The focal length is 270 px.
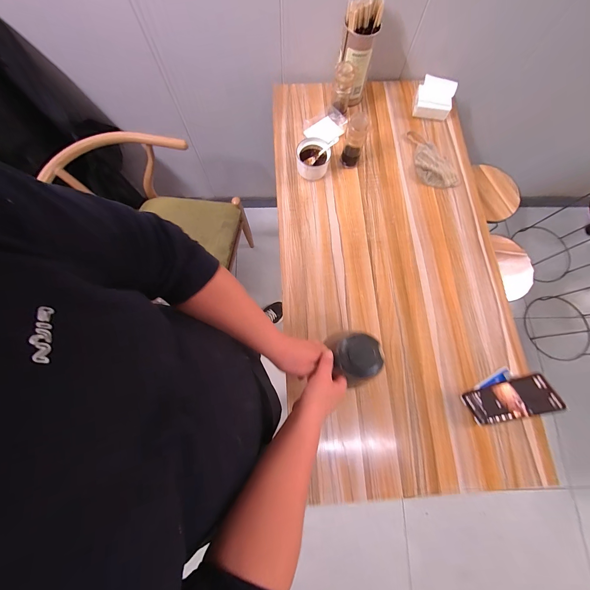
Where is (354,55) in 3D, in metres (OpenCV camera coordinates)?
(0.157, -0.628, 0.697)

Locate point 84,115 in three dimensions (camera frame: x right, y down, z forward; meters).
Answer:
(-0.769, -0.654, 0.971)

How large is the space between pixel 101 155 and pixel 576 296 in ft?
7.810

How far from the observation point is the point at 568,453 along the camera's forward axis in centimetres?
138.5

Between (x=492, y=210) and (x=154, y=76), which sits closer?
(x=154, y=76)

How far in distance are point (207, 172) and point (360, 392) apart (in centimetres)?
132.2

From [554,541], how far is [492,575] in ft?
0.984

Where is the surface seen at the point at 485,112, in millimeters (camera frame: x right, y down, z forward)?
(850, -815, 1185)

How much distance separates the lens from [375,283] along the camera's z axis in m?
0.698

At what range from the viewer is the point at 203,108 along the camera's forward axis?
1.116m

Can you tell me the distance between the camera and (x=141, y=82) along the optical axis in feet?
3.408

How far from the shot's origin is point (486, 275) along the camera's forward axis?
28.96 inches

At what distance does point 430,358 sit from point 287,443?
17.60 inches

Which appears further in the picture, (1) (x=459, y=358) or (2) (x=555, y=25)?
(2) (x=555, y=25)

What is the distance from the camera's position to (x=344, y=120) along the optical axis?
2.684 feet

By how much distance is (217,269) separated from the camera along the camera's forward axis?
1.191ft

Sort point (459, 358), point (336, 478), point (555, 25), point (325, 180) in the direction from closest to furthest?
point (336, 478)
point (459, 358)
point (325, 180)
point (555, 25)

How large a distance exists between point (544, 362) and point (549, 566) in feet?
2.820

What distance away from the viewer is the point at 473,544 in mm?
1190

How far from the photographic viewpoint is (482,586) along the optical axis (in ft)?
3.679

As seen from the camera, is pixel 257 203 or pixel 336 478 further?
pixel 257 203

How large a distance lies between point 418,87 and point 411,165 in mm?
249

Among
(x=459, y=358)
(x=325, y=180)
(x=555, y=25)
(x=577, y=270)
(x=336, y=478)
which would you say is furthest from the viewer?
(x=577, y=270)
